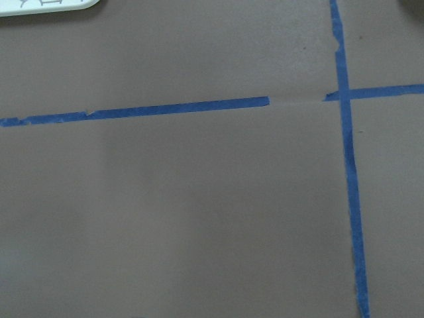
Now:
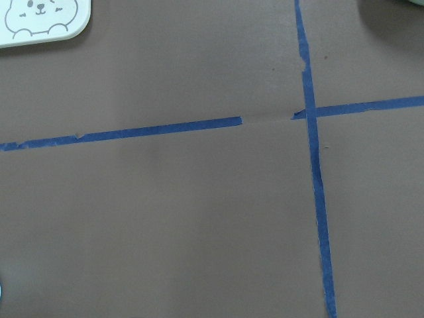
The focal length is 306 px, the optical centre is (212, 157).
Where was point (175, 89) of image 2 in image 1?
[197, 65]
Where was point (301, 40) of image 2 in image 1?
[334, 19]
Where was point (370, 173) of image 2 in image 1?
[407, 160]
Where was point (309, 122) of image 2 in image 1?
[342, 104]
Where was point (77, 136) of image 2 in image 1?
[87, 113]
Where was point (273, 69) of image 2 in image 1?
[304, 48]
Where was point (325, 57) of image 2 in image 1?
[360, 38]
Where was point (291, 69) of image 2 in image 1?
[323, 48]
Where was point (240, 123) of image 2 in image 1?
[267, 103]
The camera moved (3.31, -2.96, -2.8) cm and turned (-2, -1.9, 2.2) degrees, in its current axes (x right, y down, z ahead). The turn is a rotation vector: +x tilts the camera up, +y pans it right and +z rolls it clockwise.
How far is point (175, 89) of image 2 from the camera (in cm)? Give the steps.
Same point in image 1: (197, 65)
Lens distortion: small
Corrected for the turn = (197, 65) rotated by (2, 1.9, -2.2) degrees = (203, 54)
Parallax in y = 54 - 89 = -35 px
Pixels from centre = 54 - 157 = -103 px
Depth = (focal length × move down - pixels from centre × move ahead) / parallax = (306 × (-2.96) - (-103) × (-2.8)) / (-35) = (-905.76 - 288.4) / (-35) = -1194.16 / (-35) = 34.1 cm
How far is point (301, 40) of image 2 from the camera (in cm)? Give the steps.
Same point in image 1: (334, 19)
Lens distortion: small
Corrected for the turn = (334, 19) rotated by (2, 1.9, -2.2) degrees = (342, -1)
Parallax in x = 342 - 301 = 41 px
Pixels from centre = 342 - 212 = 130 px
Depth = (focal length × move right - pixels from centre × move ahead) / parallax = (306 × 3.31 - 130 × (-2.8)) / 41 = (1012.86 - (-364)) / 41 = 1376.86 / 41 = 33.6 cm
